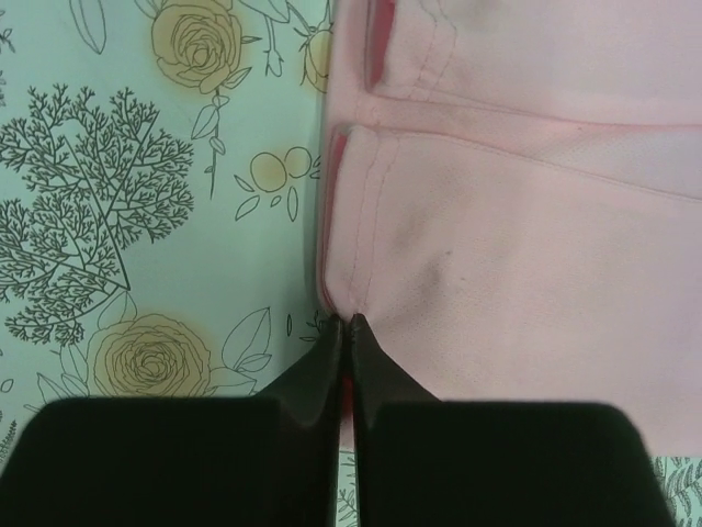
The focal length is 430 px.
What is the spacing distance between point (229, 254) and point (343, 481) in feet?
0.275

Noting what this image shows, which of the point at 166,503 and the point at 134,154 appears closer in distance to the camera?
the point at 166,503

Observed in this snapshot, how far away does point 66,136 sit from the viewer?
0.419 ft

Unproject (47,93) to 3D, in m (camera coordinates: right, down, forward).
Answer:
(-0.089, -0.051, 0.125)

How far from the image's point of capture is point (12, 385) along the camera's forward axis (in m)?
0.141

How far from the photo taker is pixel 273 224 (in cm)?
14.2

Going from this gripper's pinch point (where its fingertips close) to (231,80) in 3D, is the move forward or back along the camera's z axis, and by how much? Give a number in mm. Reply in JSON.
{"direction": "back", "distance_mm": 18}

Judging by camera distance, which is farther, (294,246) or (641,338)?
(641,338)

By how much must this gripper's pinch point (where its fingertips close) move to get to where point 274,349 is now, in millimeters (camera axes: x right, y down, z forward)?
(-26, 10, 3)

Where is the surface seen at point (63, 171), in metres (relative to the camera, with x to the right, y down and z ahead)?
(-0.088, -0.029, 0.130)

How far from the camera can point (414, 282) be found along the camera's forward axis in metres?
0.151

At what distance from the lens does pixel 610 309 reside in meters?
0.166

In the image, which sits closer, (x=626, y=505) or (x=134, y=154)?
(x=626, y=505)

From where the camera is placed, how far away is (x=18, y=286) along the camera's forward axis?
5.31 inches

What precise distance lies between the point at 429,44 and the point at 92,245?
0.402 feet

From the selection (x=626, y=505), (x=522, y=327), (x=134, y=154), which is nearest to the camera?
(x=626, y=505)

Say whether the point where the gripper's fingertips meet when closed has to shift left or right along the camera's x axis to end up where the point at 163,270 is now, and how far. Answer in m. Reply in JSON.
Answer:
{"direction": "left", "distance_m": 0.060}

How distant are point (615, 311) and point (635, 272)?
0.016m

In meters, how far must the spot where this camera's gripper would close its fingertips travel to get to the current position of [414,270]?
0.030

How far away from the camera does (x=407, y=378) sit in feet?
0.300

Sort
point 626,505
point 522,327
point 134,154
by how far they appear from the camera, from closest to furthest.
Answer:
point 626,505
point 134,154
point 522,327

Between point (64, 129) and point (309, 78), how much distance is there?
0.247 ft

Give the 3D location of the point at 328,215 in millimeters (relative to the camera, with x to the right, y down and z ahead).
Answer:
(-8, -17, 143)

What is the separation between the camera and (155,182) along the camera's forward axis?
134mm

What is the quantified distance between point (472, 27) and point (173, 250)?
0.118 meters

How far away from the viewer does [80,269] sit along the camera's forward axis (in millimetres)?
136
